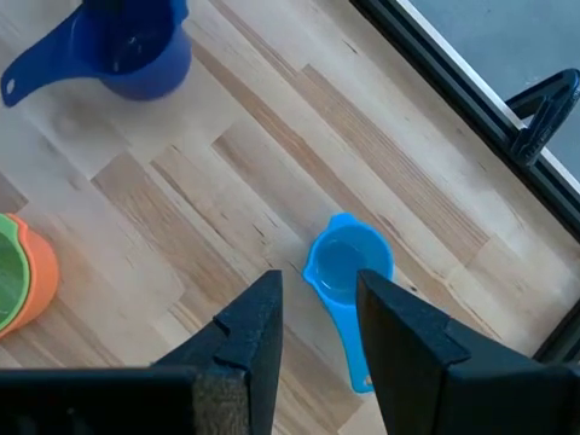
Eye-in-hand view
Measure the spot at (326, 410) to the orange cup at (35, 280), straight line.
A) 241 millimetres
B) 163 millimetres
A
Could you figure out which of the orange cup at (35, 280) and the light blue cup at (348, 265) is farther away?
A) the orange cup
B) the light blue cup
B
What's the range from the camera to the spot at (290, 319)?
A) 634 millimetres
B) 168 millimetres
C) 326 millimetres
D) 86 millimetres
C
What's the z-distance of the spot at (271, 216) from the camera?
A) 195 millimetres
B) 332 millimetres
B
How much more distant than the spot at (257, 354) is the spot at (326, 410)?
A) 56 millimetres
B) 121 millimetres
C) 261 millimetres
C
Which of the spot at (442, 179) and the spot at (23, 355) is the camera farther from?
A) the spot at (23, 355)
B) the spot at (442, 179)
B
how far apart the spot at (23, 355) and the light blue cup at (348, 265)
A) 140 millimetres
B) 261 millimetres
B
